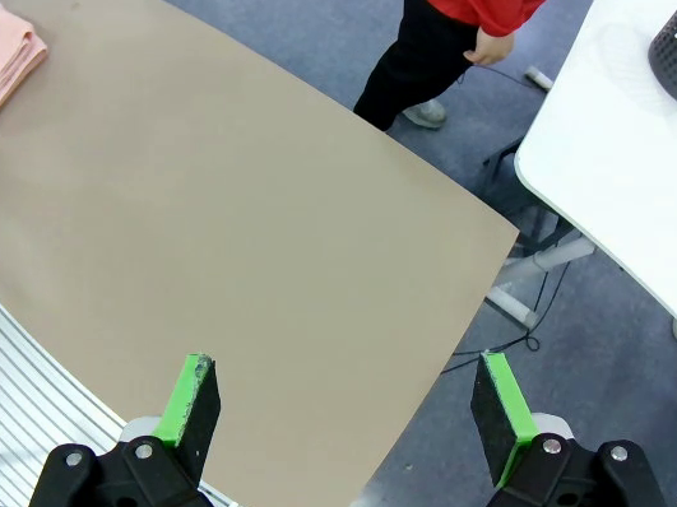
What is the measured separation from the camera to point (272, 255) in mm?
671

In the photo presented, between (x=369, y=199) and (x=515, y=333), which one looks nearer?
(x=369, y=199)

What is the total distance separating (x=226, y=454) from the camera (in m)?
0.60

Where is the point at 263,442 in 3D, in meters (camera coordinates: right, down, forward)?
(-0.106, 0.271, 0.615)

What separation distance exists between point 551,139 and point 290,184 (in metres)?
0.50

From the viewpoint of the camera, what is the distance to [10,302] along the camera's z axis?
0.60m

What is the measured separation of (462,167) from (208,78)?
130.3cm

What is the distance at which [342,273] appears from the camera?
678 mm

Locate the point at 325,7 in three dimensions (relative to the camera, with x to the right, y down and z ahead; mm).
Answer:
(-51, -1063, 1789)

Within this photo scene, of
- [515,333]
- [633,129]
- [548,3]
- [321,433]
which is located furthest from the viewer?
[548,3]

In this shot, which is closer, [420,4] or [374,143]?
[374,143]

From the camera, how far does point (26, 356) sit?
0.72 metres

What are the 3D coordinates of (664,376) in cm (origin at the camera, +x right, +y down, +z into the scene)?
(152.8, 57.9, 171.9)

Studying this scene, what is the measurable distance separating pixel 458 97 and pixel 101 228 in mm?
1646

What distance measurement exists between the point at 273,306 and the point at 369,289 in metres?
0.14

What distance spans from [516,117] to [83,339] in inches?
74.93

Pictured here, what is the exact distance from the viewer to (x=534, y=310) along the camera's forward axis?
1709mm

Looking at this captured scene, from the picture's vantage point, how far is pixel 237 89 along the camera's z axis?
720 millimetres

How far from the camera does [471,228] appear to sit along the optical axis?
71.9 cm

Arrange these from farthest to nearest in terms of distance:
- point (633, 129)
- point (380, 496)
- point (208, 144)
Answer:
point (380, 496)
point (633, 129)
point (208, 144)

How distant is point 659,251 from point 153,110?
987 mm

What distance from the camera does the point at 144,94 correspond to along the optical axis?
699 millimetres
